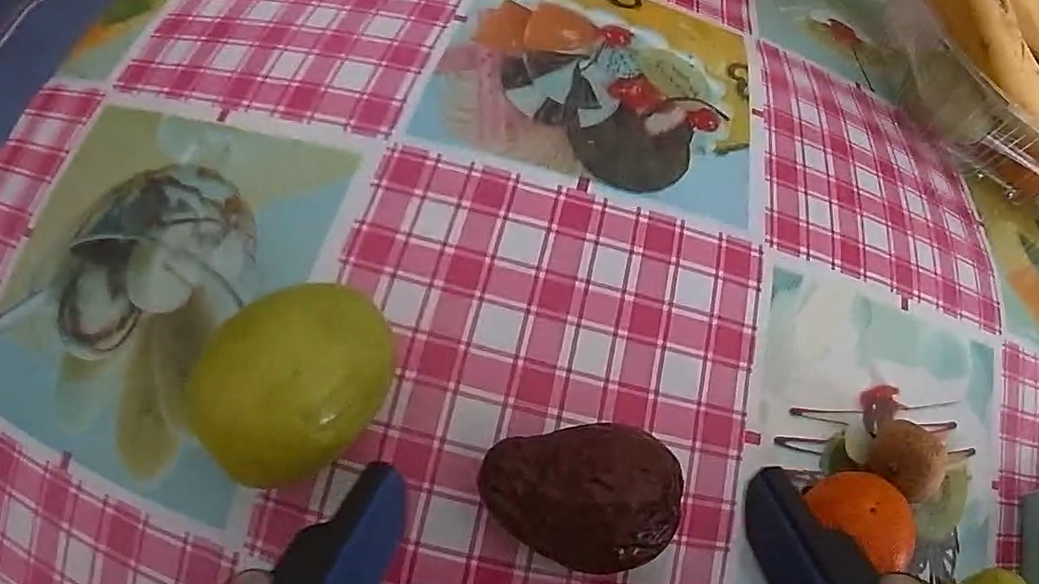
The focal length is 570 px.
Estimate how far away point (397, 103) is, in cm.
16.7
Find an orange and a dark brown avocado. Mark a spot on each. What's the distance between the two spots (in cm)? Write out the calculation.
Orange: at (861, 518), depth ≈ 12.3 cm
Dark brown avocado: at (581, 509), depth ≈ 11.4 cm
Gap in the image plane ≈ 7.1 cm
Depth gap = 12.3 - 11.4 = 0.9 cm
Total distance = sqrt(gap in the image plane^2 + depth gap^2) = sqrt(7.1^2 + 0.9^2) = 7.2 cm
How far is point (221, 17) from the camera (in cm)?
16.7
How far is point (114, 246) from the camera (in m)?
0.131
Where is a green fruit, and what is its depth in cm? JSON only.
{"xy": [288, 384], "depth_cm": 10.0}
